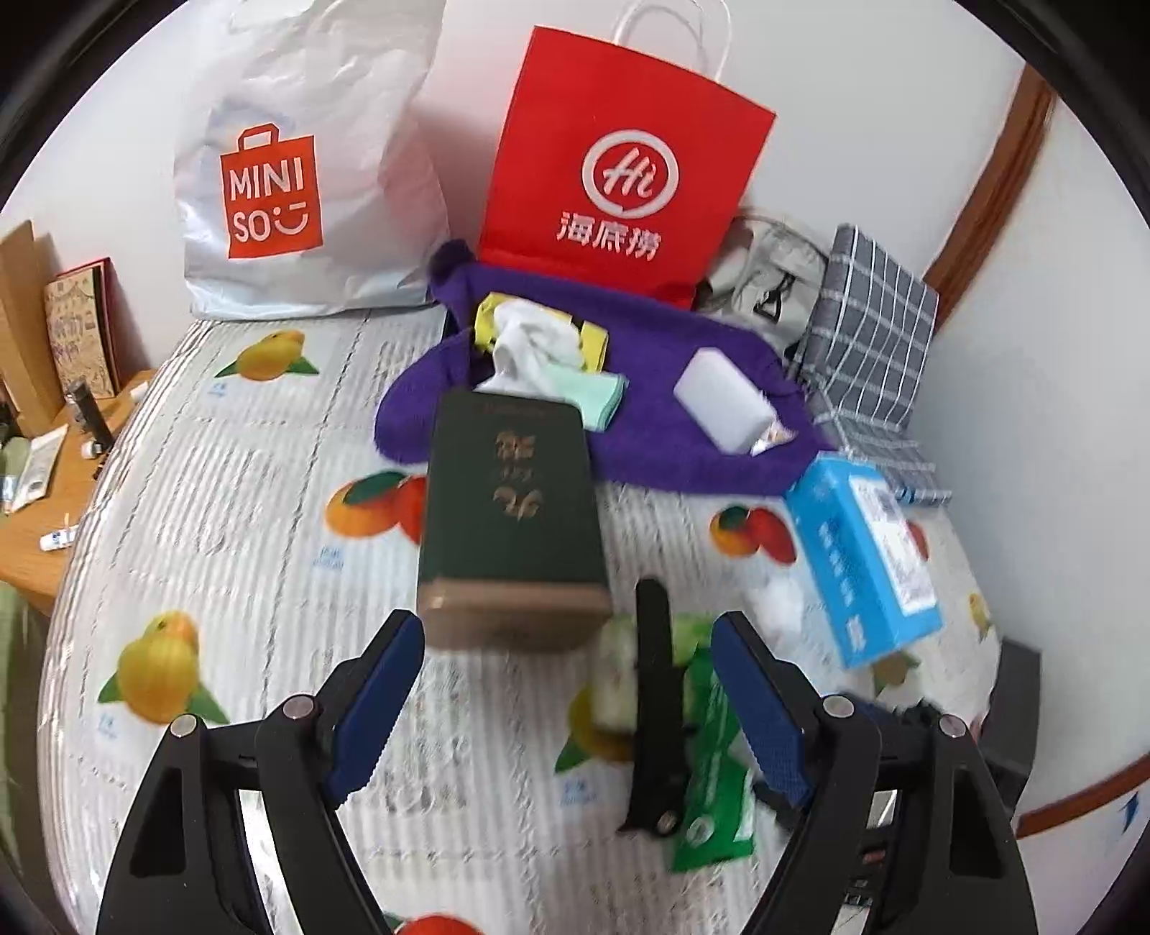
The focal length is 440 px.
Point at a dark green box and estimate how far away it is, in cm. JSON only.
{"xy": [507, 518], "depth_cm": 18.4}
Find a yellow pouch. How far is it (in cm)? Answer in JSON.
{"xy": [594, 342], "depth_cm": 34.0}
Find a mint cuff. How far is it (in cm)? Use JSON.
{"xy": [589, 393], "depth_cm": 30.7}
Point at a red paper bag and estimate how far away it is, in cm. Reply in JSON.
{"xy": [619, 166], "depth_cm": 29.6}
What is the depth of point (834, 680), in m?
0.25
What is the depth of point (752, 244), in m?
0.38
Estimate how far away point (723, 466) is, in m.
0.29
